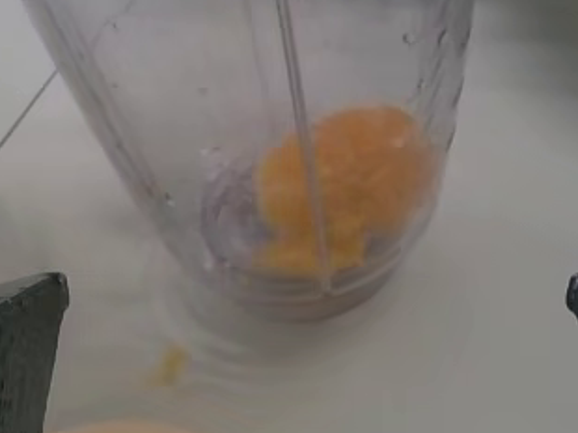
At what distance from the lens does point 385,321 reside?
9.68 inches

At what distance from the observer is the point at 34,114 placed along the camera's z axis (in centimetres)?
36.6

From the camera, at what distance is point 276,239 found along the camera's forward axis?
9.12 inches

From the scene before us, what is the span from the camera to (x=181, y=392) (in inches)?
9.45

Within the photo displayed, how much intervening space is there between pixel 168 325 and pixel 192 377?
0.026 m

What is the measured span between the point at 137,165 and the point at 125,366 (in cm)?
7.8

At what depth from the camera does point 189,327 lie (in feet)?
0.851

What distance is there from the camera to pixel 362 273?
0.252 meters

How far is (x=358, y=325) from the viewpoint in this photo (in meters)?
0.247

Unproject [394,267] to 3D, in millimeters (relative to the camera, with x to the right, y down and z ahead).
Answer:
(36, 18, 260)

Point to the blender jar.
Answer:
[235, 32]

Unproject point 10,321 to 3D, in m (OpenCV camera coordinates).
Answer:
(-0.030, 0.012, 0.078)

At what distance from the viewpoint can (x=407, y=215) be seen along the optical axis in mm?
247

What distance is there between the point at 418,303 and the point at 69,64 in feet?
0.443
